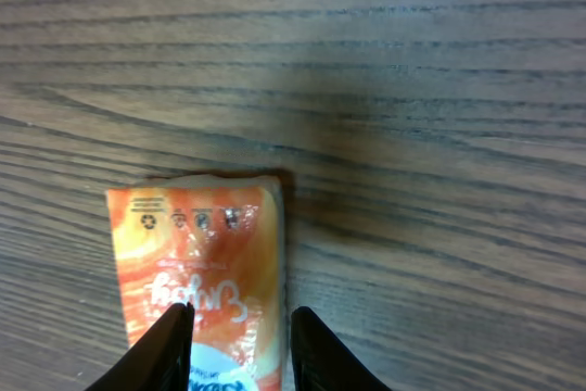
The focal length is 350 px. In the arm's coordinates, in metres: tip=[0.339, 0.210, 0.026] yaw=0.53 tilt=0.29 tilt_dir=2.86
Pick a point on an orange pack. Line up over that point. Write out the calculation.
Orange pack: at (198, 224)
Where the gripper would land: (251, 301)
Error right in the image ≈ -0.017 m
Error up in the image ≈ 0.023 m
Image right, in the arm's axes = (cos(yaw), sin(yaw)) = (cos(0.53), sin(0.53)) = (0.863, 0.506)
Image up, in the arm's axes = (-sin(yaw), cos(yaw)) = (-0.506, 0.863)
Move = error right × image right + error up × image up = -0.017 × (0.863, 0.506) + 0.023 × (-0.506, 0.863) = (-0.026, 0.011) m
Target = tip + move = (0.339, 0.210) + (-0.026, 0.011) = (0.313, 0.221) m
Length of the move = √((-0.026)² + 0.011²) = 0.028 m
Lined up to begin with (within 0.02 m)? 0.028 ≥ 0.02, so no
